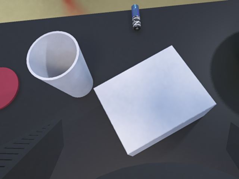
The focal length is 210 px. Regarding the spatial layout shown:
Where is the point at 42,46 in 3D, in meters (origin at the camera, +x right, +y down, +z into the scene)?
(-0.108, -0.061, 0.290)

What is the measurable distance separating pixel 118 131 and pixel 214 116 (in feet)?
0.51

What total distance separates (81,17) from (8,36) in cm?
15.8

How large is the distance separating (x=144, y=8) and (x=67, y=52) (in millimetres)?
1370

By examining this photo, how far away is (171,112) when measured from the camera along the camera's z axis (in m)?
0.26

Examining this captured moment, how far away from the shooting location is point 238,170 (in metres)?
0.29

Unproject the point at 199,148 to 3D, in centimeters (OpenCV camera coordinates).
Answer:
(11.8, 8.8, 30.3)

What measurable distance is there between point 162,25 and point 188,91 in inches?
6.69

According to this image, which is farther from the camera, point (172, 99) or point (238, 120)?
point (238, 120)

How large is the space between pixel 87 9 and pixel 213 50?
144.5cm

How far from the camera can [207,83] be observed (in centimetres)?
33.4

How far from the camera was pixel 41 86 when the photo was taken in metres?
0.38

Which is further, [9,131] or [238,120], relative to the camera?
[9,131]

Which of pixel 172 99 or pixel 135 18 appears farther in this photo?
pixel 135 18

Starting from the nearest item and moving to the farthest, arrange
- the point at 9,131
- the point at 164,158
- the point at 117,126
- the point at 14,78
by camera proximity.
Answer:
1. the point at 117,126
2. the point at 164,158
3. the point at 9,131
4. the point at 14,78

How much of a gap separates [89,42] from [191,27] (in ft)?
0.63

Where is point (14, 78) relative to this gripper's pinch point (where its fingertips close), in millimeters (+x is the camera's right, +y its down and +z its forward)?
(-213, -48, 266)

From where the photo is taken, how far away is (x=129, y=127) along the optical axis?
25.9cm

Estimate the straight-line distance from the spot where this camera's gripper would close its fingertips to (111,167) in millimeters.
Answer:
214

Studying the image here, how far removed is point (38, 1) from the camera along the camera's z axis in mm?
1723

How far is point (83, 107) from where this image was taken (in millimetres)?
352

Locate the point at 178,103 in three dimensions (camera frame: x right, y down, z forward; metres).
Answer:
(0.074, 0.018, 0.260)

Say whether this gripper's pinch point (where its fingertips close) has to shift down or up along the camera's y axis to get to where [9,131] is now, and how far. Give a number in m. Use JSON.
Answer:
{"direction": "down", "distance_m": 0.046}

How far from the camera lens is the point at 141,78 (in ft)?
0.91

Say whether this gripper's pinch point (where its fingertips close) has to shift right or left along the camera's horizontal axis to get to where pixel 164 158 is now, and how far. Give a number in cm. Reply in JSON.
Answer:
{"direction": "right", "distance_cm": 5.2}

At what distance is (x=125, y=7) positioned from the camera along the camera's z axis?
1.57 meters

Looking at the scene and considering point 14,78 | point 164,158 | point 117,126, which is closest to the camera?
point 117,126
